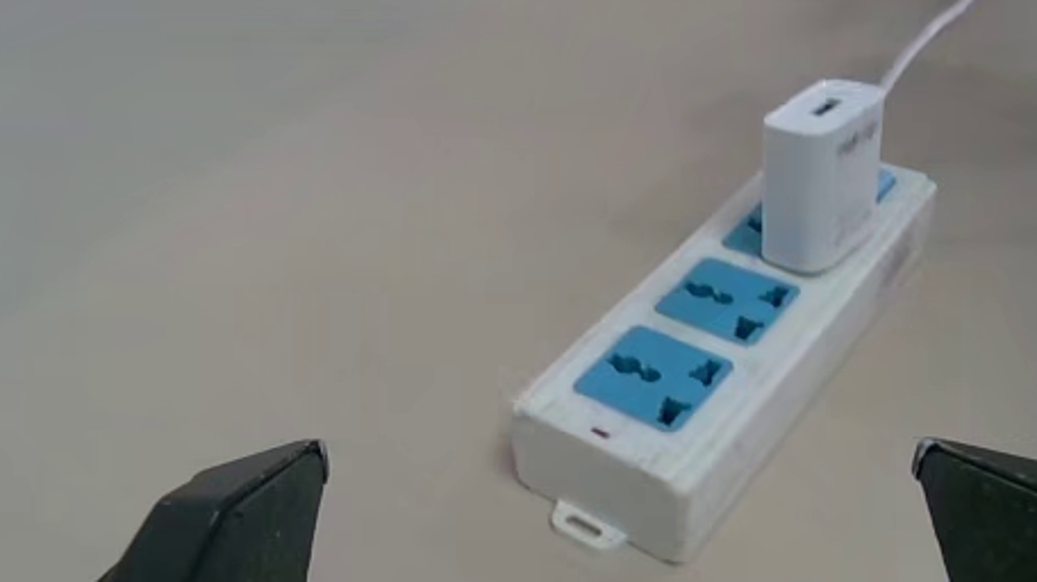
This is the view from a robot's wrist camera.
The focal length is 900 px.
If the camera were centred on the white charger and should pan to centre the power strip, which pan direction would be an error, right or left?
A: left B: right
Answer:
B
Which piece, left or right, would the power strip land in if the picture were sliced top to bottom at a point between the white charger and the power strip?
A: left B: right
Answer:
A
